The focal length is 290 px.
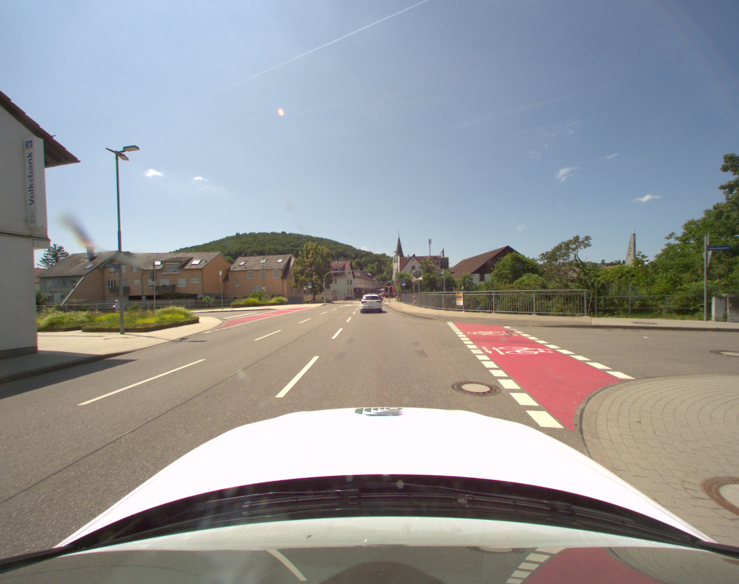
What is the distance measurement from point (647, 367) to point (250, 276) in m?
57.9

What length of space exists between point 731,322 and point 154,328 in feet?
80.1

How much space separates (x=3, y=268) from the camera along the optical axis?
806cm

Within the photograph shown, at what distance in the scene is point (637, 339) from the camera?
29.4 feet

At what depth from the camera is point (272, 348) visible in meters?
8.69

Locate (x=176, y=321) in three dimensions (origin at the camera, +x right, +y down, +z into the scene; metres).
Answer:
(-10.31, 1.55, 15.81)

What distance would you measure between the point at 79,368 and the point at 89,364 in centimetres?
41

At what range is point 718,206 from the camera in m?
14.1

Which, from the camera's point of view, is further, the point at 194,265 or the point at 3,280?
the point at 194,265

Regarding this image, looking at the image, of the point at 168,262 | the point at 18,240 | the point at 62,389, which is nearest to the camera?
the point at 62,389

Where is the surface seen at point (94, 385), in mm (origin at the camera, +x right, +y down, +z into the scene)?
(-5228, 1748, 5647)

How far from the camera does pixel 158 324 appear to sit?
47.8 feet

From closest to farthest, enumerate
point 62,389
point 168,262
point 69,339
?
point 62,389 → point 69,339 → point 168,262

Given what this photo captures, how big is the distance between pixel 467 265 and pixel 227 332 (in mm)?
59742

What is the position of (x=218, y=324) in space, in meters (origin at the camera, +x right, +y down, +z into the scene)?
(-8.74, 1.84, 17.05)

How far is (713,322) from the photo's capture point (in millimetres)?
11152

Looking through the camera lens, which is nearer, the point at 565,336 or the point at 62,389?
the point at 62,389

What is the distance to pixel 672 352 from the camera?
7.13 metres

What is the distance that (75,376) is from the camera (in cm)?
643

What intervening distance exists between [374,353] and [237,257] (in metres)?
60.7

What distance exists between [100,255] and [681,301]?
7854 centimetres

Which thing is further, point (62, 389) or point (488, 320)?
point (488, 320)

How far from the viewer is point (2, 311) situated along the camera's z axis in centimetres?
800
